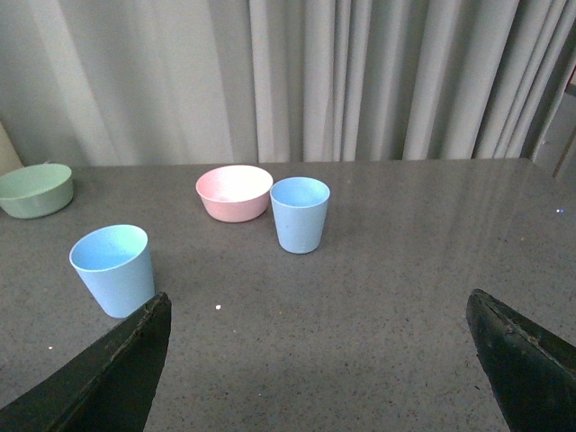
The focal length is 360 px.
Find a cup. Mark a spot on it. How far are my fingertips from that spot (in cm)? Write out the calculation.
Where the fingertips would meet: pixel (316, 300), depth ≈ 10.0 cm
Cup: pixel (111, 258), depth ≈ 40.5 cm
Forward = object depth - fingertip depth = 40.5 - 10.0 = 30.5 cm
Right of the fingertips ≈ -20.9 cm
Down from the fingertips ≈ 2.1 cm
Total distance = sqrt(forward^2 + right^2 + down^2) = sqrt(30.5^2 + (-20.9)^2 + 2.1^2) = 37.0 cm
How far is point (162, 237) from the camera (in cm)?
51.9
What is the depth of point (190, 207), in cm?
58.8
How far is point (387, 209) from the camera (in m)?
0.580
